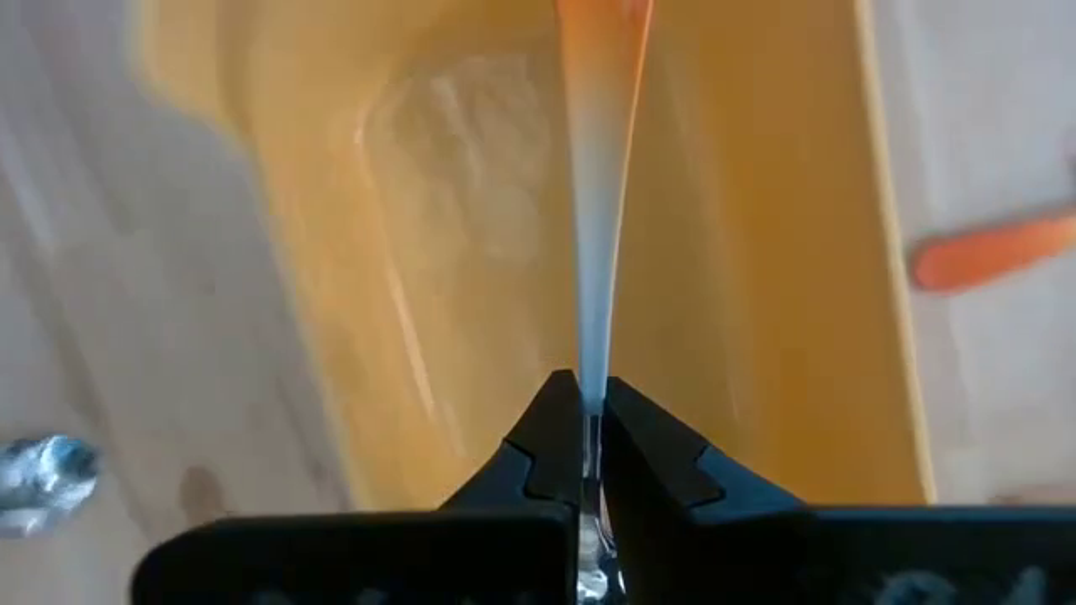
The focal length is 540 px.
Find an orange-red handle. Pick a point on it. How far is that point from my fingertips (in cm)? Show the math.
Where the fingertips would meet: pixel (601, 395), depth ~ 10.9 cm
Orange-red handle: pixel (969, 259), depth ~ 17.5 cm
Ahead = object depth - fingertip depth = 17.5 - 10.9 = 6.6 cm
Right of the fingertips ~ 12.6 cm
Down from the fingertips ~ -3.3 cm
Distance = sqrt(ahead**2 + right**2 + down**2) = sqrt(6.6**2 + 12.6**2 + (-3.3)**2) = 14.6 cm
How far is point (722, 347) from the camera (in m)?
0.18
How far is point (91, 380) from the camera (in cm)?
20.5
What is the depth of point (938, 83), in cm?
17.2
